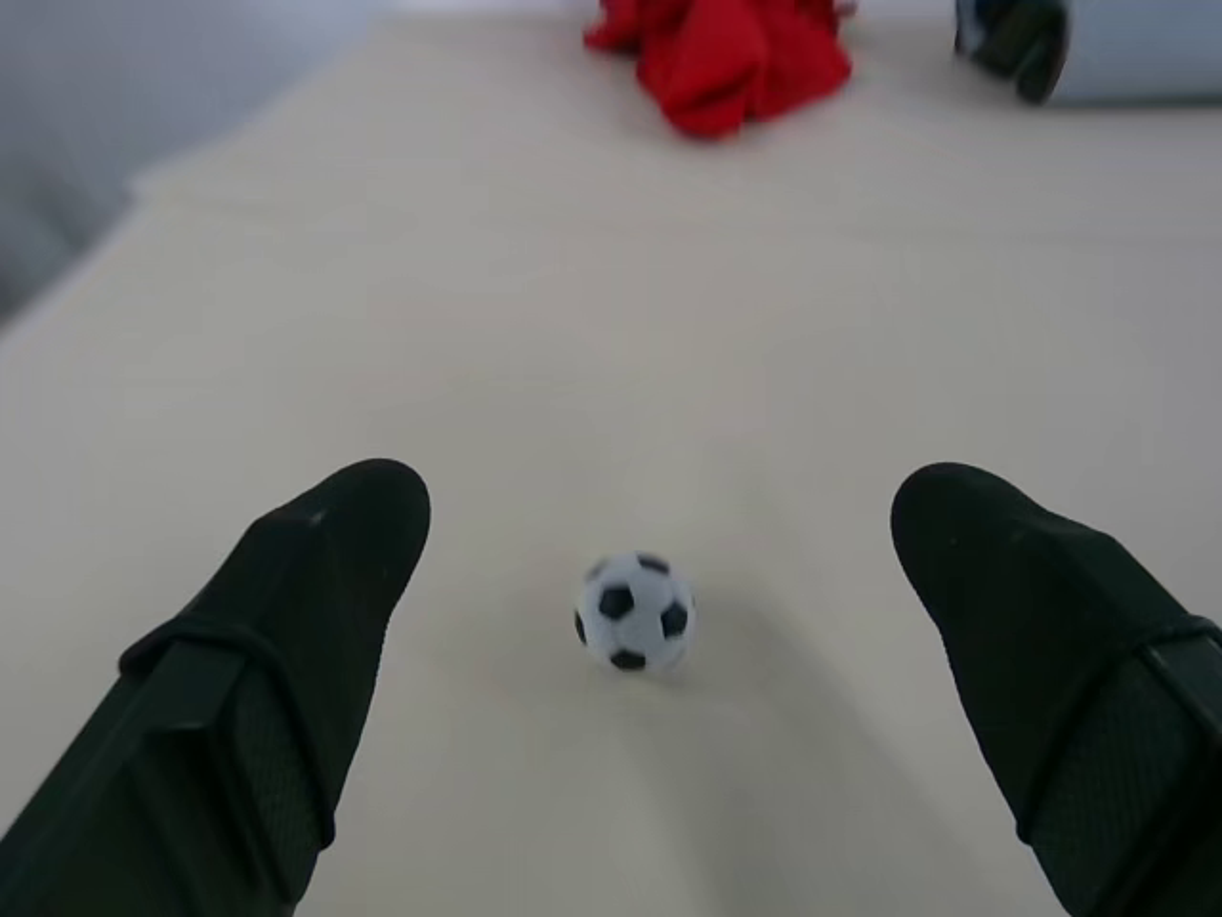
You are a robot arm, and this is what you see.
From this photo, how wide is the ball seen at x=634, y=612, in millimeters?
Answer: 23 mm.
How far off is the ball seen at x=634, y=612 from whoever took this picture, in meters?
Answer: 0.147 m.
